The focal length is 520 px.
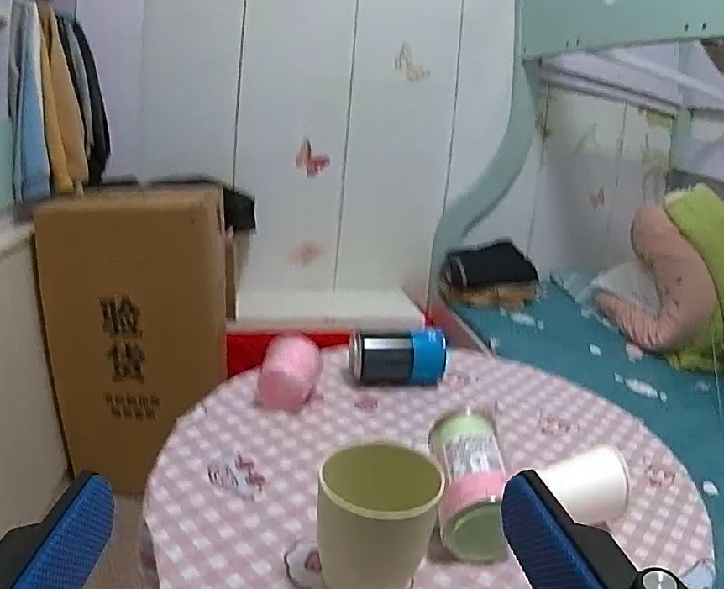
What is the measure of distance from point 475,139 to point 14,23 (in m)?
1.637

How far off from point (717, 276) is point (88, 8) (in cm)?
229.3

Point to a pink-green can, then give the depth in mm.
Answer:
(467,482), 371 mm

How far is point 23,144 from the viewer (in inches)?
42.57

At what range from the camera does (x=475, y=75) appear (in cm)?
185.1

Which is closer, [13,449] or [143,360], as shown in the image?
[13,449]

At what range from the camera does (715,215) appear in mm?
1512

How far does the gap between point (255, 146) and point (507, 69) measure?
1.031 metres

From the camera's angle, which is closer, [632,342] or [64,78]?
[64,78]

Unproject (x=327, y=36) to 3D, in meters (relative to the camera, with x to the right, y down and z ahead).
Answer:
(-0.106, -0.937, 1.707)

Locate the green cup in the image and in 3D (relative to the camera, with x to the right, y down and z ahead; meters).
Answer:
(376, 535), at (0.011, 0.139, 0.278)

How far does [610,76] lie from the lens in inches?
74.07

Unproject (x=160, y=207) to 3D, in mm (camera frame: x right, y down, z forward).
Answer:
(-446, -199, 1081)

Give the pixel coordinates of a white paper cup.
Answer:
(589, 485)

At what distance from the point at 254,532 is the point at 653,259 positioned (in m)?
1.725

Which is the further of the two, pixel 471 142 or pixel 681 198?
pixel 471 142

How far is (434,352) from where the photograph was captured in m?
0.625

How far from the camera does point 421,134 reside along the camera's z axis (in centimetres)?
189.0

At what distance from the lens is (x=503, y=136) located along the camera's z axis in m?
1.946

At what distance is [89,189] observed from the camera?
146.1 cm
